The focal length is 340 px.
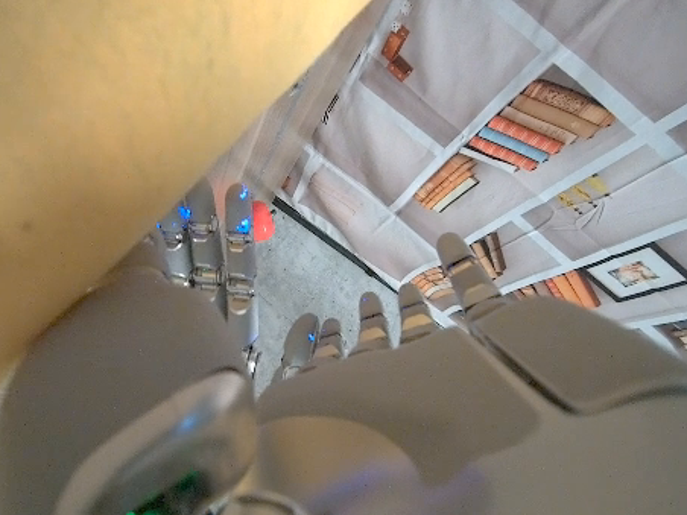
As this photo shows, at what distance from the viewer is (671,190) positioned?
543 mm

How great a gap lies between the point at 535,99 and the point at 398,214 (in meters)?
0.309

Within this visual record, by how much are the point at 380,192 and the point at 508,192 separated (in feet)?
0.754

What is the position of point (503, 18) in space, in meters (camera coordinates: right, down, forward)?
(0.193, -0.274, 0.474)

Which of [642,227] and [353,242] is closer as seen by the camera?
[642,227]

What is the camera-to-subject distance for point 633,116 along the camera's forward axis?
1.640 feet

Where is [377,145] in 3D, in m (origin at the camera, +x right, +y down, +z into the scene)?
(0.059, -0.197, 0.673)

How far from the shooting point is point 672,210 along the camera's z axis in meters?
0.561

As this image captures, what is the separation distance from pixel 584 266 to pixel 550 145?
0.779ft

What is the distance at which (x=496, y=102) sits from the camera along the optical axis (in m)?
0.546

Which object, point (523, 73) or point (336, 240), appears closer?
point (523, 73)

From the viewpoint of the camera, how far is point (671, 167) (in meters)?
0.524

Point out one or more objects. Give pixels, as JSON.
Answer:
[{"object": "cap", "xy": [262, 219]}, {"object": "felt", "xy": [3, 167]}]

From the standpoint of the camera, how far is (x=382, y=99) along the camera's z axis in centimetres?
60.7

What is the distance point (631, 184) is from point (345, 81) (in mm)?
438

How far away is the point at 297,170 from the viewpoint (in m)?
0.802

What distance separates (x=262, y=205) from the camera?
19.22 inches

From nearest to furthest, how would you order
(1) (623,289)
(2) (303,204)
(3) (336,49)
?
(3) (336,49) → (1) (623,289) → (2) (303,204)
